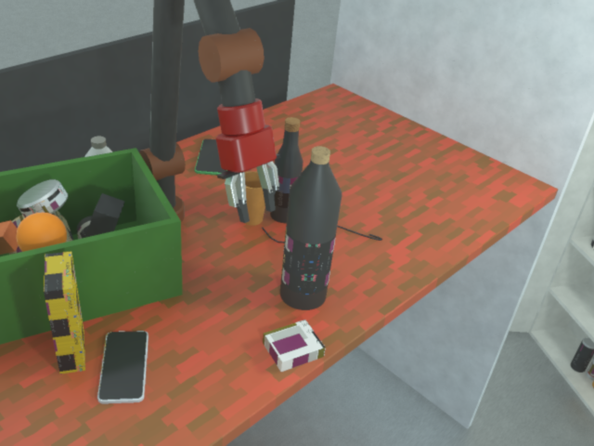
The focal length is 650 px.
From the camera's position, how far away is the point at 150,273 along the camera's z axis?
1.130m

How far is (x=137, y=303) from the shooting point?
1.155 m

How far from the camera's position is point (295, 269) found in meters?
1.142

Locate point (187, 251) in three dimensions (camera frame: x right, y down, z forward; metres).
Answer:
(-0.219, 0.057, 1.298)

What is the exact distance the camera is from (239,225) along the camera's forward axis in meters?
1.382

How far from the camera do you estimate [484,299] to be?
190.5 centimetres

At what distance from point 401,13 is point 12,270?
120.8 centimetres

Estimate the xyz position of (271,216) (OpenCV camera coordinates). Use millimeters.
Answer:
(-56, -13, 1412)

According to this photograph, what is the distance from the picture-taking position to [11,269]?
3.248 feet

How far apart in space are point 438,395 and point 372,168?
0.967 m

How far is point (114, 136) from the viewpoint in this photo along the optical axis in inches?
68.74

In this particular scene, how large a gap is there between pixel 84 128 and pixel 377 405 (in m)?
1.307

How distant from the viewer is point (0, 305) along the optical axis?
101.7 centimetres

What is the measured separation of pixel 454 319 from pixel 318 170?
1136mm
